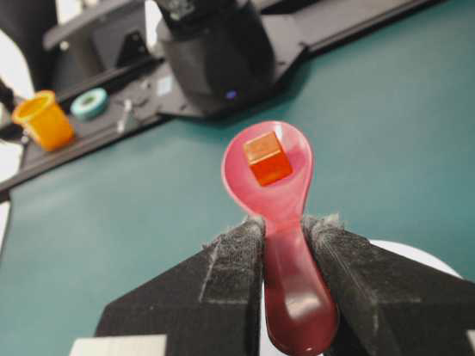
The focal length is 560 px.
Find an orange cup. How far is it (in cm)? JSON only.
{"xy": [44, 119], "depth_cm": 74.2}
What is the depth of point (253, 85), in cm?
65.9
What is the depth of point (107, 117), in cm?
78.5
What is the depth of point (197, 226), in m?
0.553
